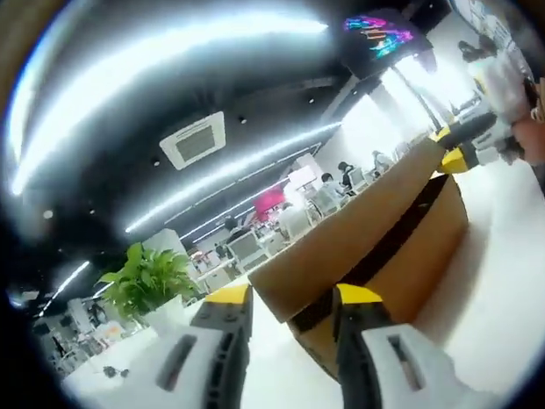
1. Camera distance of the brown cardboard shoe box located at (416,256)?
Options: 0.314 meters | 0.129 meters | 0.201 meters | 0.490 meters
0.129 meters
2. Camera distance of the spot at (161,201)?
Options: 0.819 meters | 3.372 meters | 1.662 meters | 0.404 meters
3.372 meters
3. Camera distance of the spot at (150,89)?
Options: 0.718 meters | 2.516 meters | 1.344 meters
1.344 meters
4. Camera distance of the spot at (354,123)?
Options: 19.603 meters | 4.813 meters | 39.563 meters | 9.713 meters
4.813 meters
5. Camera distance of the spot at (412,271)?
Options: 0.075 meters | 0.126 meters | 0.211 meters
0.126 meters
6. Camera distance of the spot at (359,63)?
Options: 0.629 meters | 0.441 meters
0.629 meters
